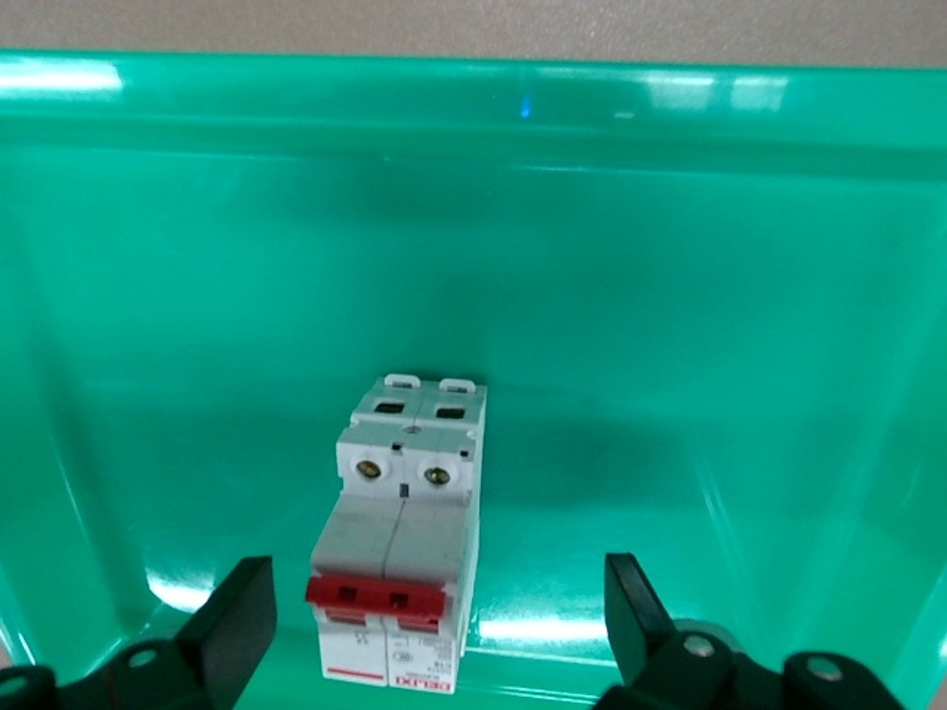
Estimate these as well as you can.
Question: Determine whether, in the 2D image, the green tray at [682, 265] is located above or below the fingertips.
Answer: Above.

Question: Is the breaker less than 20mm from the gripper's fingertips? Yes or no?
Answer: No.

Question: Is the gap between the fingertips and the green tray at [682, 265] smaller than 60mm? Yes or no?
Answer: No.

